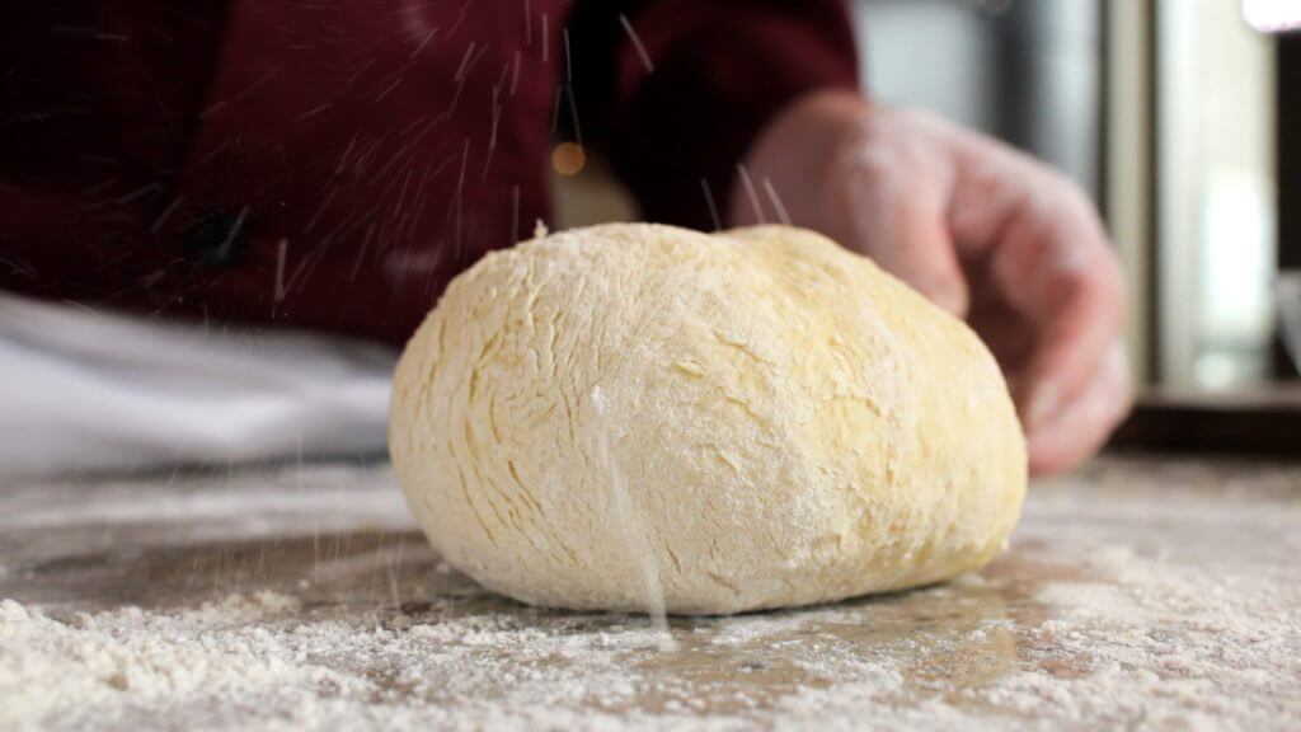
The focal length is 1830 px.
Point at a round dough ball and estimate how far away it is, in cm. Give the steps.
Location: (703, 422)
Endpoints: (395, 407), (1020, 442)
Apparent size = √((1020 − 395)² + (442 − 407)²) = 626 px
Real size ≈ 16.5 cm
Distance from the camera = focal length × real size / apparent size = 1830 × 16.5 / 626 = 48.2 cm
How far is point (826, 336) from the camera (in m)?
0.49
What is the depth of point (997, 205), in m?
0.66
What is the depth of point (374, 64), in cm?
48.2
